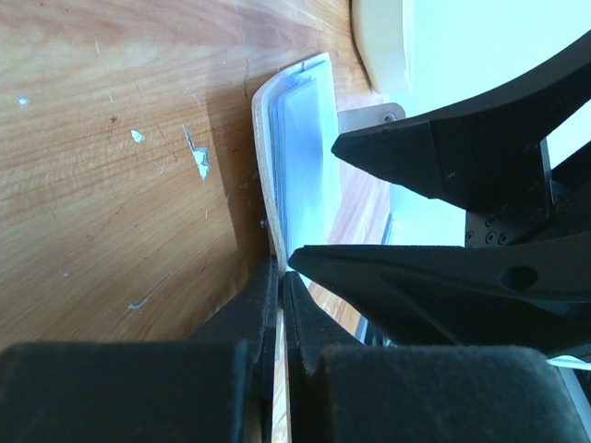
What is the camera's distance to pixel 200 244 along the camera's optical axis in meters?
0.12

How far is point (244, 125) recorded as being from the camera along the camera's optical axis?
14.8 centimetres

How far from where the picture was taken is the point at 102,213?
83 mm

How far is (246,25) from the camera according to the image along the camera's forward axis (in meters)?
0.15

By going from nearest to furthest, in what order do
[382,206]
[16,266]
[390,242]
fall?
[16,266], [382,206], [390,242]

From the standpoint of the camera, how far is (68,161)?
0.07 m

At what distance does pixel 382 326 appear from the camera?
159mm

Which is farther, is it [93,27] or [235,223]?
[235,223]

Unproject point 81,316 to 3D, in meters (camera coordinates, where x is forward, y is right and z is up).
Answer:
(0.078, -0.043, -0.019)

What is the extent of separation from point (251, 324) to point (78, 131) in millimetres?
54

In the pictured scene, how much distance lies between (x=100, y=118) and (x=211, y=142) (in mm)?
47

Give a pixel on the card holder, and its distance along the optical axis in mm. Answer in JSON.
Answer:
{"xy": [303, 157], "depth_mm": 187}

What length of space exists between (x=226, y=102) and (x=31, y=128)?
7.5 centimetres

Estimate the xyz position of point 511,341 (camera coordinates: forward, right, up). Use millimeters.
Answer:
(131, 71, -39)

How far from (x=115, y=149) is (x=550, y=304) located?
0.389 feet

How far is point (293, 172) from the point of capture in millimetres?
172

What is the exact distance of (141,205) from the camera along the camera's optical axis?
9.5cm

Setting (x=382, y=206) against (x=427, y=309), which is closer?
(x=427, y=309)
